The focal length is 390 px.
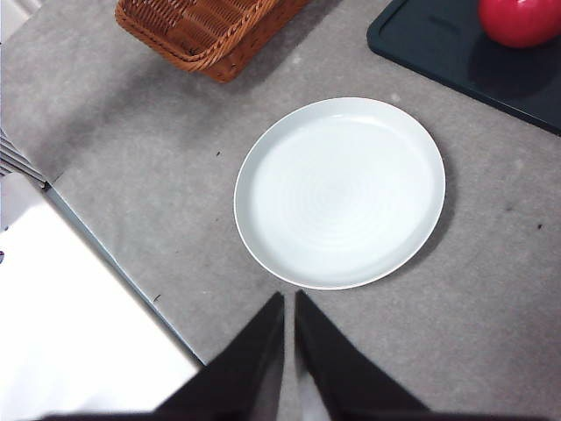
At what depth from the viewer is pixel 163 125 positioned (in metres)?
0.461

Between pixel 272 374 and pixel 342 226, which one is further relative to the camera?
pixel 342 226

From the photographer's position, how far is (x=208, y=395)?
0.232 ft

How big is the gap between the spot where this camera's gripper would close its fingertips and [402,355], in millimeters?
205

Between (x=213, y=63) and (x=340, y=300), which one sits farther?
(x=213, y=63)

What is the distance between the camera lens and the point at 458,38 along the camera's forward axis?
0.384 meters

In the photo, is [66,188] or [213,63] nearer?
[213,63]

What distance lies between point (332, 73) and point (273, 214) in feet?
0.551

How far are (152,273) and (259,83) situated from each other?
0.233 meters

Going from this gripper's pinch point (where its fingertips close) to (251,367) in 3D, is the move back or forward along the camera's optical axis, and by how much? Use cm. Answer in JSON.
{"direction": "back", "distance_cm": 4.4}

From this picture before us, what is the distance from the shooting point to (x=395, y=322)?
11.95 inches

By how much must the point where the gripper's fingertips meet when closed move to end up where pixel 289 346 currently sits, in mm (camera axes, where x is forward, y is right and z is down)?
(196, 1, 81)

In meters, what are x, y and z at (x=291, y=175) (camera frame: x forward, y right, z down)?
(0.378, 0.004, -0.032)

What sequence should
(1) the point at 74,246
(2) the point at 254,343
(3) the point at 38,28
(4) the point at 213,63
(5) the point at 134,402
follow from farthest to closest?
(3) the point at 38,28, (1) the point at 74,246, (4) the point at 213,63, (5) the point at 134,402, (2) the point at 254,343

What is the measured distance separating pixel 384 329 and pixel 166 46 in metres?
0.354

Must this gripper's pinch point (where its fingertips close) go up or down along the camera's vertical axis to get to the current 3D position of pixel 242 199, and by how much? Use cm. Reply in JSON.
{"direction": "up", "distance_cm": 3.9}

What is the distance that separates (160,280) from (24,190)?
240 millimetres

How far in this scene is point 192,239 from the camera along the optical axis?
0.388 m

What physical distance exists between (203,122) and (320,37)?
6.34 inches

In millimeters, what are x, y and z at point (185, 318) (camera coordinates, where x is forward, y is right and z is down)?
(357, -92, 99)

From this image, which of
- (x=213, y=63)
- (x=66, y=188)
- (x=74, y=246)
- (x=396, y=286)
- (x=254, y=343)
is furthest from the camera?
(x=66, y=188)

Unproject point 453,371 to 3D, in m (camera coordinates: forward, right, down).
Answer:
(0.280, 0.117, 0.114)

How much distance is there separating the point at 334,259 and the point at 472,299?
0.108 meters

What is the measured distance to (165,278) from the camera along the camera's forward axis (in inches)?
14.96

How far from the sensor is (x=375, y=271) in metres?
0.312

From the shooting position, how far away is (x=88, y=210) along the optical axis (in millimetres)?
443

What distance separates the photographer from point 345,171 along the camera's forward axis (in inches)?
14.30
